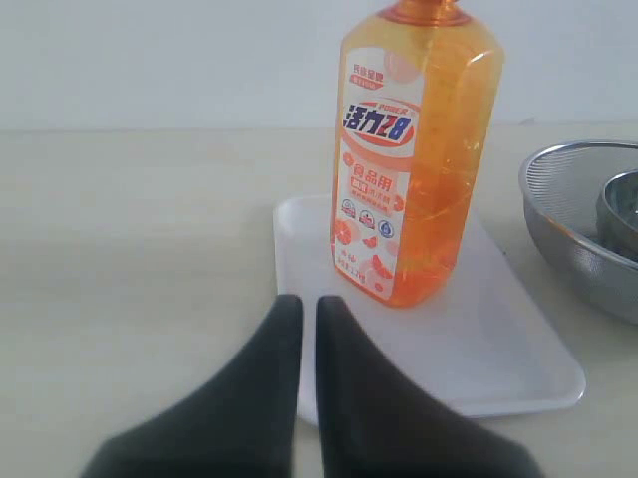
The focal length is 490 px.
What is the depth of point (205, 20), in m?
0.585
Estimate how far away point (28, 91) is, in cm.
62.3
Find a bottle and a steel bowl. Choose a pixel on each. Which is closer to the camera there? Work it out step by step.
Bottle: pixel (420, 69), depth ~ 27.5 cm
Steel bowl: pixel (563, 178), depth ~ 45.1 cm
Compare the depths: 27.5 < 45.1
Closer: bottle
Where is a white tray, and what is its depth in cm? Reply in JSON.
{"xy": [479, 348], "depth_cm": 35.1}
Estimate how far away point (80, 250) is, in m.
0.443
